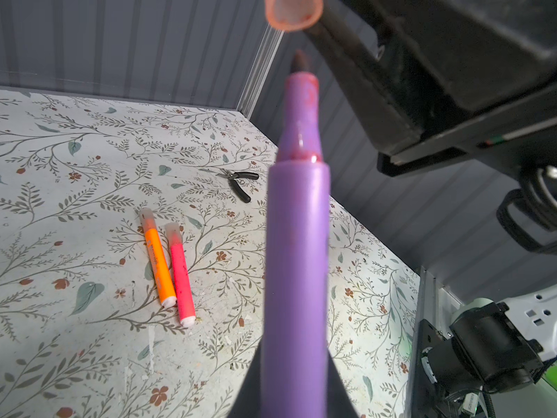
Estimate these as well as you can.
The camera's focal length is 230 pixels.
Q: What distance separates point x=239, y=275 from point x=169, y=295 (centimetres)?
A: 9.9 cm
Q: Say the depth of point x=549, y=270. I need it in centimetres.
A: 48.8 cm
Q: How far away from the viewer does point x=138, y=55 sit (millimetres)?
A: 508 mm
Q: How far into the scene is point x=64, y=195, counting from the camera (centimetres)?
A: 30.1 cm
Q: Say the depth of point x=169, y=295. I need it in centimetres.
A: 26.2 cm
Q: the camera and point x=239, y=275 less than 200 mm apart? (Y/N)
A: N
